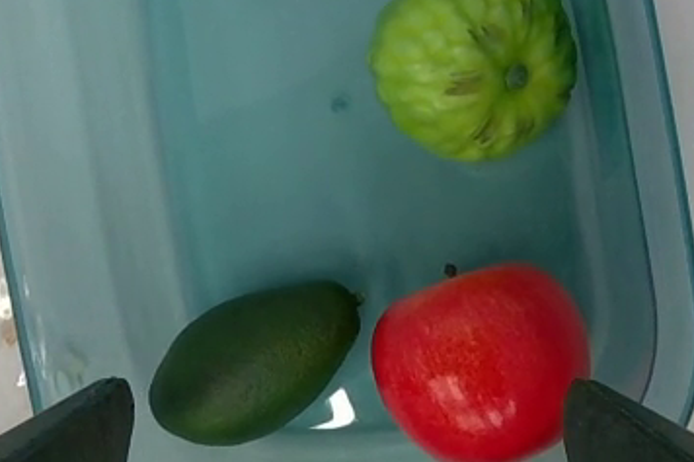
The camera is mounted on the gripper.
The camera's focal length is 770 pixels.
Operator: Does dragging the red apple leftward take it away from the middle of the image?
Robot: no
Operator: If the image were mistakenly rotated 180 degrees, which side of centre would the red apple land on, left or right?
Robot: left
